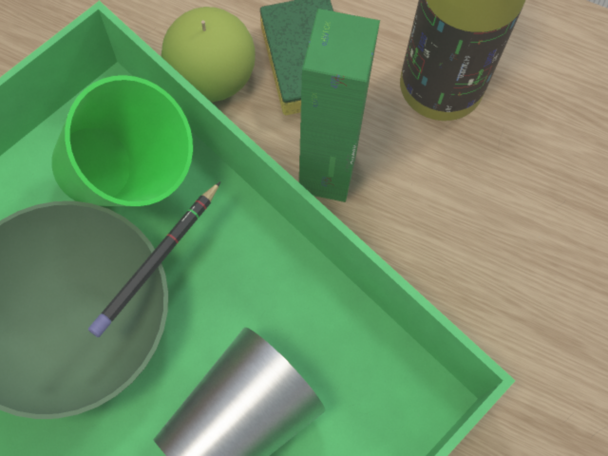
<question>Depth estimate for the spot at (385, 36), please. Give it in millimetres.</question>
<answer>684mm</answer>
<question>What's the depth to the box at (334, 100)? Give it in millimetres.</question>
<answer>488mm</answer>
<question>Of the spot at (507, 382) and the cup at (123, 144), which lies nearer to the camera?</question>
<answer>the spot at (507, 382)</answer>
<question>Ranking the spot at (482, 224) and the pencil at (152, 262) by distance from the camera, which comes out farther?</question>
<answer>the spot at (482, 224)</answer>
